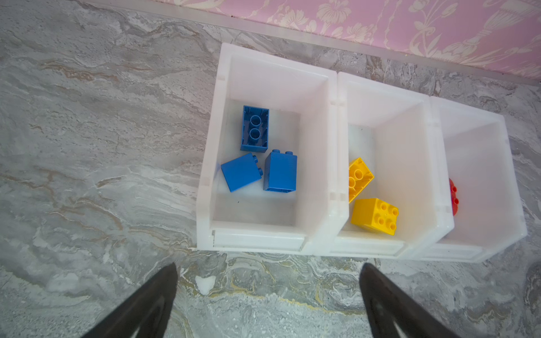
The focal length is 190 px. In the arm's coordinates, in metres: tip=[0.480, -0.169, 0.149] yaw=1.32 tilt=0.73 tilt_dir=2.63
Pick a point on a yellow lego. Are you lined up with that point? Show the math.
Yellow lego: at (374, 214)
Going straight down, the gripper lands at: (243, 245)
Error right in the image: about 0.151 m
Error up in the image: about 0.027 m
Image right, in the arm's axes = (cos(yaw), sin(yaw)) = (cos(1.32), sin(1.32)) = (0.248, 0.969)
Image up, in the arm's axes = (-sin(yaw), cos(yaw)) = (-0.969, 0.248)
Move = error right * image right + error up * image up = 0.151 * (0.248, 0.969) + 0.027 * (-0.969, 0.248) = (0.011, 0.153) m
New position = tip + move = (0.480, -0.169) + (0.011, 0.153) = (0.491, -0.016) m
Length of the move = sqrt(0.011^2 + 0.153^2) = 0.153 m
Lined up (within 0.02 m)? 0.153 >= 0.02, so no
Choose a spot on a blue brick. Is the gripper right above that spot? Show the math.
Blue brick: at (241, 171)
Going straight down, the gripper lands at: (243, 245)
Error right in the image: about -0.002 m
Error up in the image: about 0.073 m
Image right, in the arm's axes = (cos(yaw), sin(yaw)) = (cos(1.32), sin(1.32)) = (0.248, 0.969)
Image up, in the arm's axes = (-sin(yaw), cos(yaw)) = (-0.969, 0.248)
Move = error right * image right + error up * image up = -0.002 * (0.248, 0.969) + 0.073 * (-0.969, 0.248) = (-0.071, 0.016) m
New position = tip + move = (0.480, -0.169) + (-0.071, 0.016) = (0.409, -0.153) m
Length of the move = sqrt((-0.071)^2 + 0.016^2) = 0.073 m
Lined up (within 0.02 m)? 0.073 >= 0.02, so no
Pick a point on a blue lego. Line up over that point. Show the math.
Blue lego: at (280, 163)
Going straight down, the gripper lands at: (243, 245)
Error right in the image: about 0.040 m
Error up in the image: about 0.079 m
Image right, in the arm's axes = (cos(yaw), sin(yaw)) = (cos(1.32), sin(1.32)) = (0.248, 0.969)
Image up, in the arm's axes = (-sin(yaw), cos(yaw)) = (-0.969, 0.248)
Move = error right * image right + error up * image up = 0.040 * (0.248, 0.969) + 0.079 * (-0.969, 0.248) = (-0.067, 0.058) m
New position = tip + move = (0.480, -0.169) + (-0.067, 0.058) = (0.413, -0.111) m
Length of the move = sqrt((-0.067)^2 + 0.058^2) = 0.089 m
Lined up before the move (within 0.02 m)? 0.089 >= 0.02, so no
